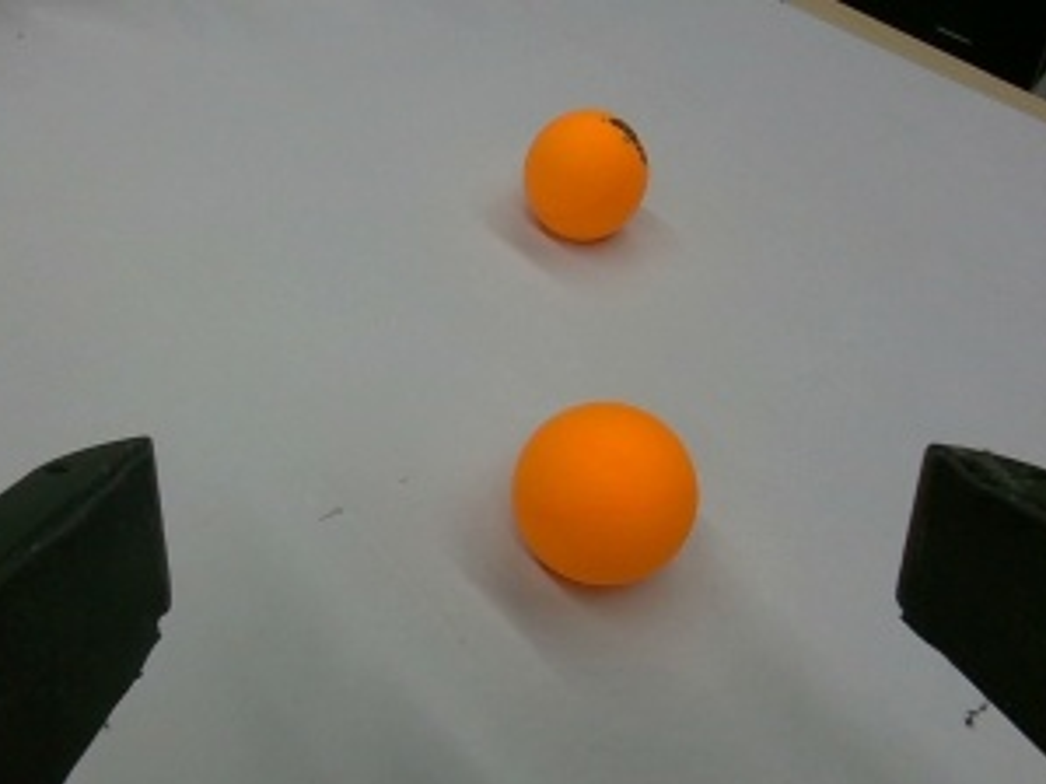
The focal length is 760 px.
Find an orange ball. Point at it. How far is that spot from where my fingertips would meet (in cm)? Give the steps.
Where the fingertips would meet: at (527, 463), depth ≈ 11.2 cm
Orange ball: at (606, 470), depth ≈ 15.0 cm
Forward = object depth − fingertip depth = 15.0 − 11.2 = 3.8 cm
Right of the fingertips ≈ 1.9 cm
Down from the fingertips ≈ 0.4 cm
Total distance = √(forward² + right² + down²) = √(3.8² + 1.9² + 0.4²) = 4.3 cm
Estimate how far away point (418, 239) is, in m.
0.242
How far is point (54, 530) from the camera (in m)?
0.066
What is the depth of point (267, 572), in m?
0.165
